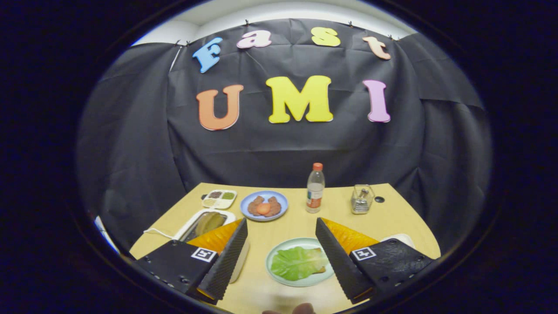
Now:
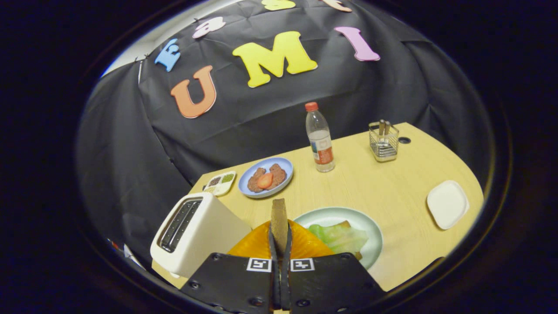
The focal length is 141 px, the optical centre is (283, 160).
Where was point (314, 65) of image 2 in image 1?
[330, 118]
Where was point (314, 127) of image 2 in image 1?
[314, 181]
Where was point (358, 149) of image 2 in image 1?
[341, 201]
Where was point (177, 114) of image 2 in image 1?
[196, 120]
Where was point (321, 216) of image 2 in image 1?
[302, 243]
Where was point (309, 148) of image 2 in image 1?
[304, 191]
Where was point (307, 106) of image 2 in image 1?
[315, 166]
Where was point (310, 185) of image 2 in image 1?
[297, 220]
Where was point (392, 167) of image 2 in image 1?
[361, 219]
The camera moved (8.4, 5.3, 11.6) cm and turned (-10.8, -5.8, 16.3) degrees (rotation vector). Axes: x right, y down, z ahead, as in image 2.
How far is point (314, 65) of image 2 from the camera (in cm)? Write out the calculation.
In image 1: (330, 118)
Lens distortion: too large to triangulate
Estimated depth ~ 51.0 cm
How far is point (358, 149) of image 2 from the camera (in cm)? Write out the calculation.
In image 1: (341, 201)
Lens distortion: too large to triangulate
Estimated depth ~ 46.0 cm
